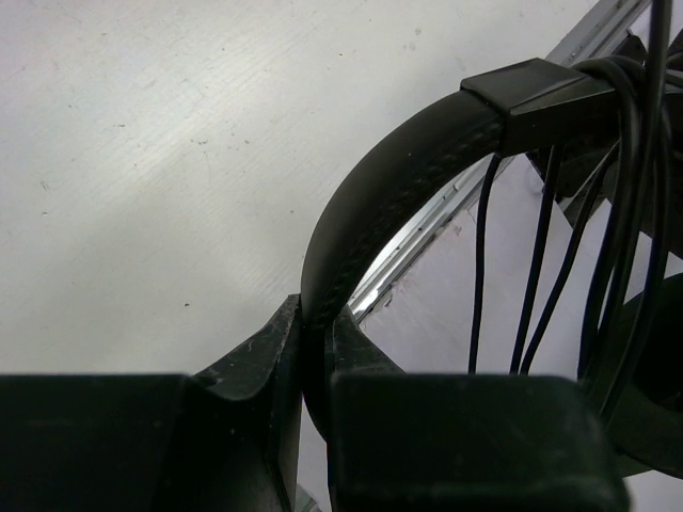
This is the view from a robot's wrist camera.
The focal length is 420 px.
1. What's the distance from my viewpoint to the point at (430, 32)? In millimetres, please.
383
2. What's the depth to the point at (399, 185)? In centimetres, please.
9.4
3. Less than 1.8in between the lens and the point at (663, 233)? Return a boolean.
false
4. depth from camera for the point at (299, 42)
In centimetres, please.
34.3
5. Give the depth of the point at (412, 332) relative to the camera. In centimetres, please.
39.0
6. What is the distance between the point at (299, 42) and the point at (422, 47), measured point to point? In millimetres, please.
117
